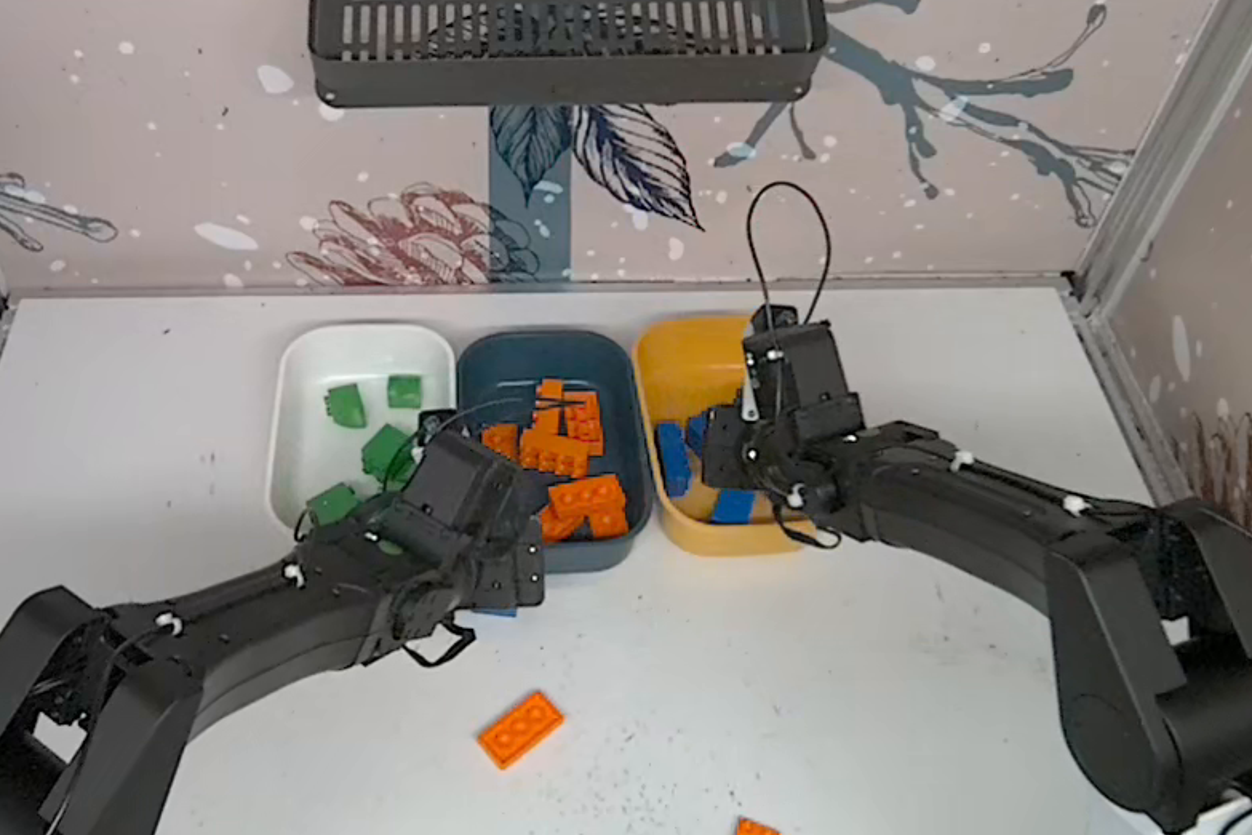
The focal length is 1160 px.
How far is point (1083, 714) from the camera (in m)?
0.552
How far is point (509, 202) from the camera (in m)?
1.197
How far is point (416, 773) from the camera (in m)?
0.903
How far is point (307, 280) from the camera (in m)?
1.271
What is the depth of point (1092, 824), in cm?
59.2
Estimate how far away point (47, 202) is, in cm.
119.4
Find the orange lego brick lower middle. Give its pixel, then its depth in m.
(598, 499), 1.041 m
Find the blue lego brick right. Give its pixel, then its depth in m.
(677, 490), 1.054 m
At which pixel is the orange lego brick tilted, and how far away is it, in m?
(531, 720), 0.920 m
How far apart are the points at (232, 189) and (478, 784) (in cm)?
63.6
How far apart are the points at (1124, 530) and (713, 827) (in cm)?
42.9
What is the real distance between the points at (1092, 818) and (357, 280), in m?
0.881
